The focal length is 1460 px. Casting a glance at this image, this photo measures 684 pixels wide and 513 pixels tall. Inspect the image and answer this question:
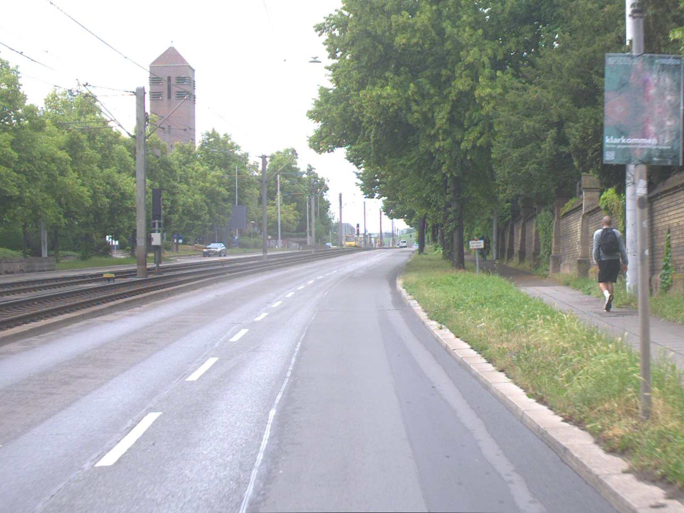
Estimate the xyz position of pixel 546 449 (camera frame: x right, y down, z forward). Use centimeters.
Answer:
(153, 143, 1094)

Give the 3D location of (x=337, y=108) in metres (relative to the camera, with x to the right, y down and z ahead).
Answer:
(-0.19, -6.58, 65.67)

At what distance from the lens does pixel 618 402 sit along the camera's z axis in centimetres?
1124

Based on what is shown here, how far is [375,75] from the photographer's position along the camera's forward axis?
5936 centimetres

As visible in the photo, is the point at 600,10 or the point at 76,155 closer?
the point at 600,10

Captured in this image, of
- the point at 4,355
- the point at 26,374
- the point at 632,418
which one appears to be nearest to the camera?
the point at 632,418

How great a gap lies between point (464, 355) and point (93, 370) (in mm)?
4824

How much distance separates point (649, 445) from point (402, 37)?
159 feet

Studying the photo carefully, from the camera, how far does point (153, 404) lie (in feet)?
46.6

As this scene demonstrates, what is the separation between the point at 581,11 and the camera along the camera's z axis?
50303 millimetres

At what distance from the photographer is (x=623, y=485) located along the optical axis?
8896mm

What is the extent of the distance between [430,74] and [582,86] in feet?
32.8

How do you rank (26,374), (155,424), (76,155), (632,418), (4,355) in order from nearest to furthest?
(632,418)
(155,424)
(26,374)
(4,355)
(76,155)

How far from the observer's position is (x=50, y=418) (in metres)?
13.1

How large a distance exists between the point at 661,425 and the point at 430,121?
1756 inches

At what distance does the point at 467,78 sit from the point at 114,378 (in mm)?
39984

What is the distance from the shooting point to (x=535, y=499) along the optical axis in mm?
8935

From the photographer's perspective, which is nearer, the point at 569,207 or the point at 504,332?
the point at 504,332

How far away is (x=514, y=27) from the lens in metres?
56.7

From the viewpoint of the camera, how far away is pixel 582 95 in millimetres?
49086

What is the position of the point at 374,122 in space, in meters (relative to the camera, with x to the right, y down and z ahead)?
(1.33, -5.41, 59.47)

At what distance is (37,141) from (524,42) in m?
32.0

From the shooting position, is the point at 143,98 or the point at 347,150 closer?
the point at 143,98
